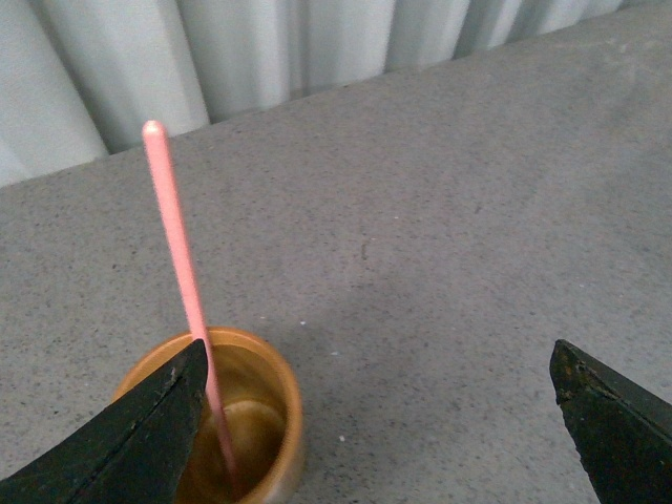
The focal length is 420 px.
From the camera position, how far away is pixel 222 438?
21.4 cm

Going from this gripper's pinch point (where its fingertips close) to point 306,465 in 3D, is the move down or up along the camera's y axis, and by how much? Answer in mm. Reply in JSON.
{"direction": "down", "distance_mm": 118}

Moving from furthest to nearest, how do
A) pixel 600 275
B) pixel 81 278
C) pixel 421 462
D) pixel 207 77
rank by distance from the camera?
1. pixel 207 77
2. pixel 600 275
3. pixel 81 278
4. pixel 421 462

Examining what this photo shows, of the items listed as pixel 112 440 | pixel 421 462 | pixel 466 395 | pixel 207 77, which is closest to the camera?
pixel 112 440

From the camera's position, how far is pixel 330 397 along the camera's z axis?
306mm

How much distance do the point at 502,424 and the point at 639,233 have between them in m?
0.257

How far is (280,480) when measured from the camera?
164 mm

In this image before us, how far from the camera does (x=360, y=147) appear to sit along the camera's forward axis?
0.453 m

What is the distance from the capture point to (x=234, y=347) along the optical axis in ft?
0.657

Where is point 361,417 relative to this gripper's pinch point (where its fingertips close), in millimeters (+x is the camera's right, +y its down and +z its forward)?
(10, 93, 199)

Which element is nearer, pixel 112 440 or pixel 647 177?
pixel 112 440

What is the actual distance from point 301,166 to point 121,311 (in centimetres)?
21.8

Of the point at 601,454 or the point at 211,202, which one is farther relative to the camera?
the point at 211,202

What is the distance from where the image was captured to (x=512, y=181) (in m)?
0.440

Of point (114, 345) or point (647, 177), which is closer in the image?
point (114, 345)

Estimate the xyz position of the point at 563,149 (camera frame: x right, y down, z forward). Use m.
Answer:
(0.258, -0.123, 0.473)

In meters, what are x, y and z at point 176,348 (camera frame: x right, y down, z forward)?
(-0.074, 0.042, 0.192)

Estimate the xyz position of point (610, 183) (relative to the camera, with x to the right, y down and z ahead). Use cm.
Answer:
(29.7, -8.0, 44.8)

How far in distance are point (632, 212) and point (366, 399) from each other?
0.343 metres

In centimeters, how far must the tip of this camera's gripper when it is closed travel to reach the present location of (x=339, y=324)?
24.0

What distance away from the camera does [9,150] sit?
1.224 ft

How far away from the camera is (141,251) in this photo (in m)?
0.363

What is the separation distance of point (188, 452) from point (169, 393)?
1.9 centimetres

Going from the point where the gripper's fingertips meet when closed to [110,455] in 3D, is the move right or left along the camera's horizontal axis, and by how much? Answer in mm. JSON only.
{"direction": "left", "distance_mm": 43}

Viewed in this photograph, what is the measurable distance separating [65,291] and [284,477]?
0.269 m

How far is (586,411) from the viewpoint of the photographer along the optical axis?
0.086 m

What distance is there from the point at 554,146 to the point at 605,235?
0.126m
